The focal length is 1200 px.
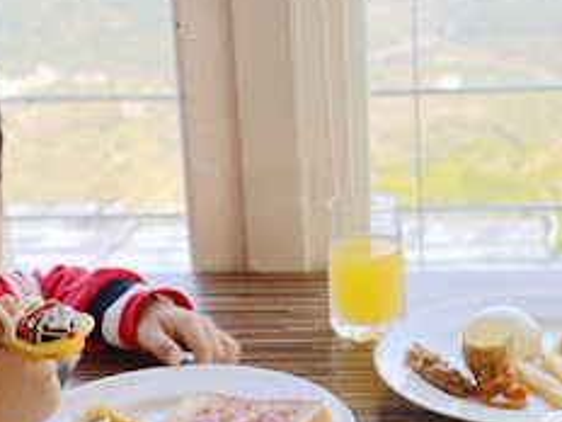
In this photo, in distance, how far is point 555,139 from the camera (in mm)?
4447

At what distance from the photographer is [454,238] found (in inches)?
159

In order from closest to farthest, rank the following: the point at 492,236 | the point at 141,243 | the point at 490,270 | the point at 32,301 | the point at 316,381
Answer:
the point at 32,301 < the point at 316,381 < the point at 490,270 < the point at 141,243 < the point at 492,236

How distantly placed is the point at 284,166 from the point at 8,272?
1.47ft

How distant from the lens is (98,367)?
1.48 meters

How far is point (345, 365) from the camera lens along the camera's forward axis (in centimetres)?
144

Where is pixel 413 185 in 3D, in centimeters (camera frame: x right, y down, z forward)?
(41, -8, 371)

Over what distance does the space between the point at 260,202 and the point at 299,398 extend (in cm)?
58

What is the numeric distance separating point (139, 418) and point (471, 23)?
138 inches

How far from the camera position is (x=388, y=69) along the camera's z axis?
3.99 m

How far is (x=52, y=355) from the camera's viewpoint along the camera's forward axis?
101 centimetres

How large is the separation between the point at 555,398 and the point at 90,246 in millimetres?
2162

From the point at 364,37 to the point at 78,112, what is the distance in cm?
212

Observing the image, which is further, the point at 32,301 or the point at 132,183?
the point at 132,183

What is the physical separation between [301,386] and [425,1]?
3424mm

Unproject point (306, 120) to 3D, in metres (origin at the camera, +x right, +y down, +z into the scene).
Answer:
(0.04, -0.14, 1.80)

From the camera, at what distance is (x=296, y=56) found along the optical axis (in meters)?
1.77

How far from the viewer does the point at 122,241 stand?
3.28 metres

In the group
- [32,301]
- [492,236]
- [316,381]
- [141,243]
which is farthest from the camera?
[492,236]

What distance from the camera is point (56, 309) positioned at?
41.1 inches

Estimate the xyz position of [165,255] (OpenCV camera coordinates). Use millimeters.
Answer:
(-292, 116, 3135)

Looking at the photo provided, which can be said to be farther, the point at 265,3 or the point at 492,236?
the point at 492,236

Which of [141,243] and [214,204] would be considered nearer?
[214,204]
